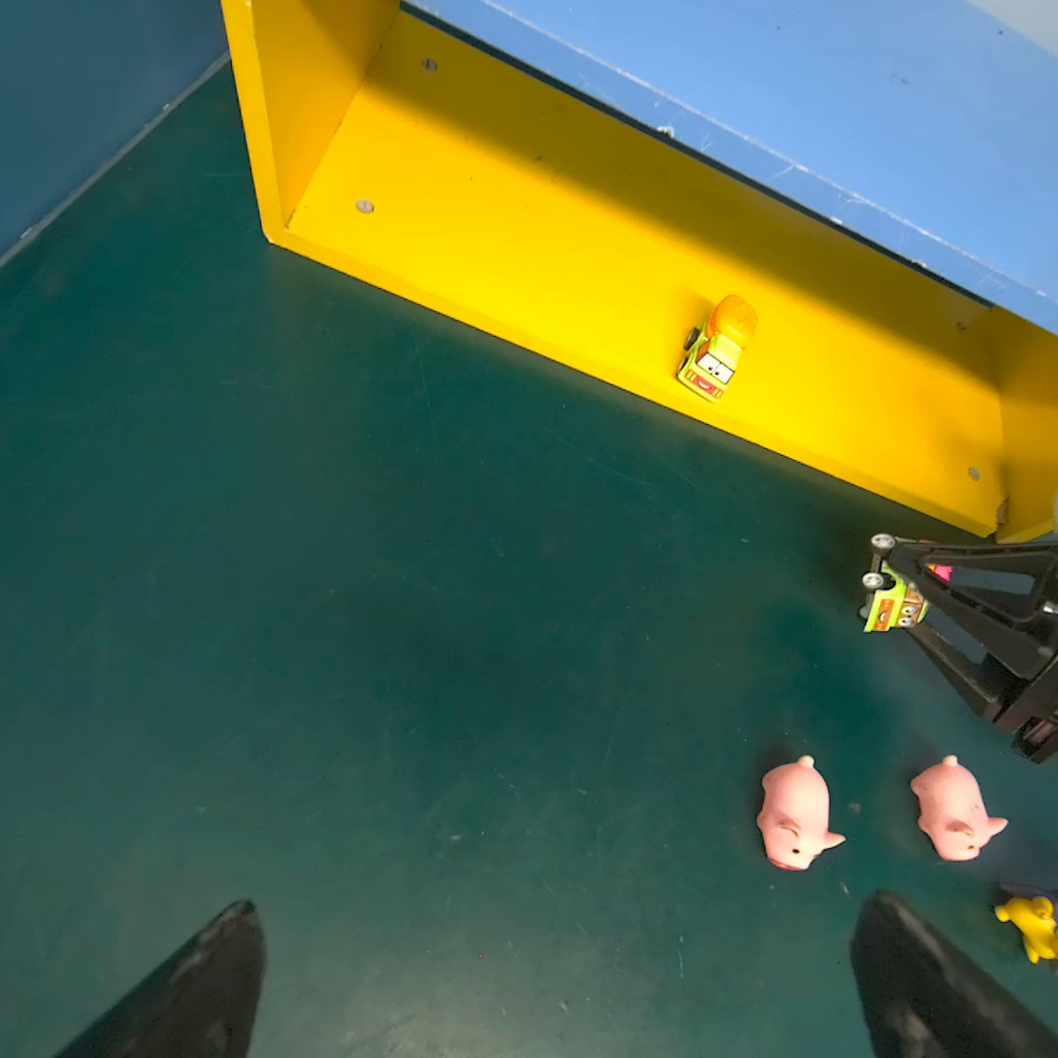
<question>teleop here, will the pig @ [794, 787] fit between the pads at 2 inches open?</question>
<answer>Yes</answer>
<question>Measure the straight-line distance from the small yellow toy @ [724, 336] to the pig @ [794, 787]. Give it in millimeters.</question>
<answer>Roughly 224 millimeters</answer>
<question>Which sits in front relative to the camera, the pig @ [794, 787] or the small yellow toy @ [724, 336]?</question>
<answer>The pig</answer>
